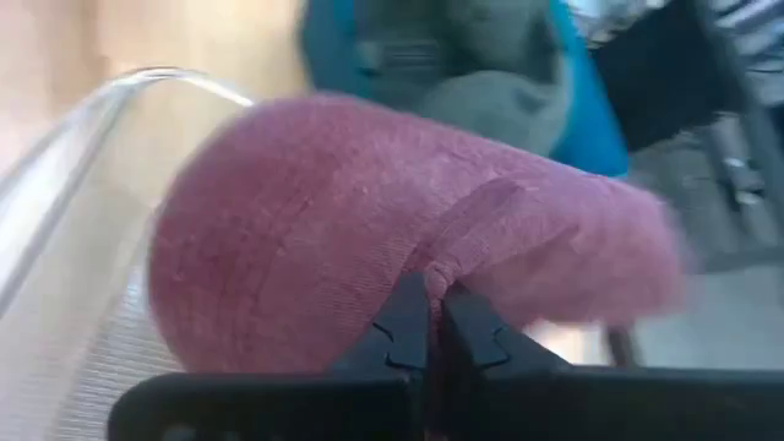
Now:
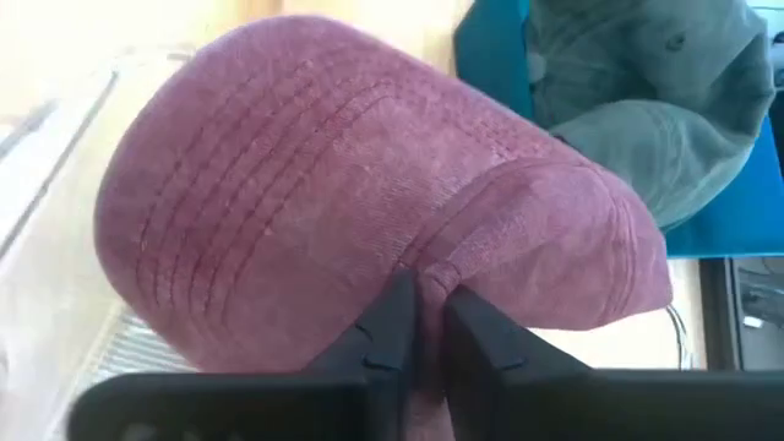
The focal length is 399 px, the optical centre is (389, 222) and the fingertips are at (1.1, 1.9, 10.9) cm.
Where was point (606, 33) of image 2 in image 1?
[424, 12]
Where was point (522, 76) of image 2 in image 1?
[357, 64]
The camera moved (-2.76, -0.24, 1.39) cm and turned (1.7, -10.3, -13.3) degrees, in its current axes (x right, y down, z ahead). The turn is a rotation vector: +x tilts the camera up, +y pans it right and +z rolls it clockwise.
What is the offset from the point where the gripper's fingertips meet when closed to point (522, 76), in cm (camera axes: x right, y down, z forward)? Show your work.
Match in image 1: (357, 64)
Lens distortion: small
Without the rotation = (357, 64) rotated by (-1.7, 10.3, 13.3) degrees = (464, 81)
Parallax in x = 464 − 522 = -58 px
Pixels from centre = 464 − 389 = 75 px
Depth = (focal length × move right − pixels from centre × move ahead) ÷ parallax = (399 × (-2.76) − 75 × 1.39) ÷ (-58) = (-1101.24 − 104.25) ÷ (-58) = -1205.49 ÷ (-58) = 20.8 cm
Right of the camera = (x − centre x) × depth ÷ focal length = (522 − 389) × 20.8 ÷ 399 = 6.9 cm
Down from the camera = (y − centre y) × depth ÷ focal length = (76 − 222) × 20.8 ÷ 399 = -7.6 cm
From the fingertips = (right, down, depth) − fingertips = (6.9, -7.6, 20.8) − (1.1, 1.9, 10.9) = (5.8, -9.5, 9.9) cm
Between the fingers? no
